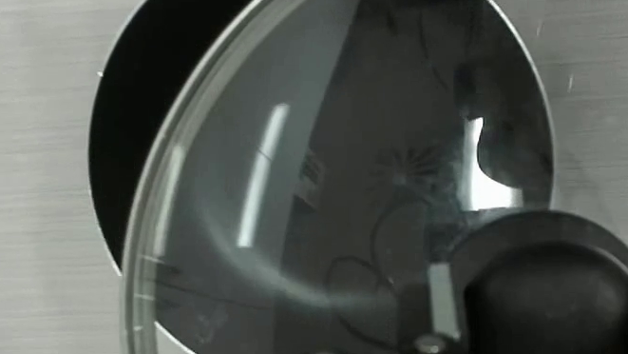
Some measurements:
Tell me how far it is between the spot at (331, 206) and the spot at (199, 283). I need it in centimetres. approx 5.0 centimetres
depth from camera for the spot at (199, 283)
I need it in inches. 9.2 inches from the camera.
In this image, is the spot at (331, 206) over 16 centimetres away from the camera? Yes.
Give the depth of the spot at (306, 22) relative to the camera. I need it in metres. Around 0.230 metres.
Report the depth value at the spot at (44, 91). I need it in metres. Its depth is about 0.527 metres.
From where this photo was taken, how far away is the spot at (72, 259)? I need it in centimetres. Maybe 53.9 centimetres.
